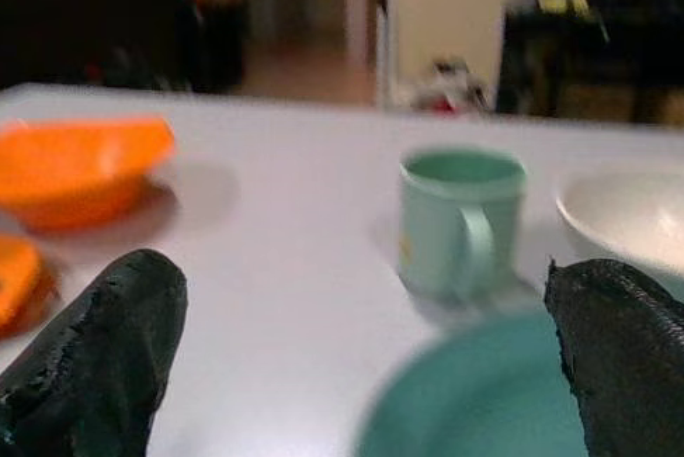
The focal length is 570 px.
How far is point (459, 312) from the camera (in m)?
0.350
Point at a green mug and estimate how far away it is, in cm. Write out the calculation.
Location: (461, 193)
Edges: (402, 222), (517, 225)
Span in the image = sqrt((517 - 402)^2 + (225 - 222)^2) = 115 px
Physical span: about 6.9 cm
Depth = focal length * physical span / span in the image = 570 * 6.9 / 115 = 34.2 cm
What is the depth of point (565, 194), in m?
0.359
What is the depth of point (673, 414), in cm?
6.8
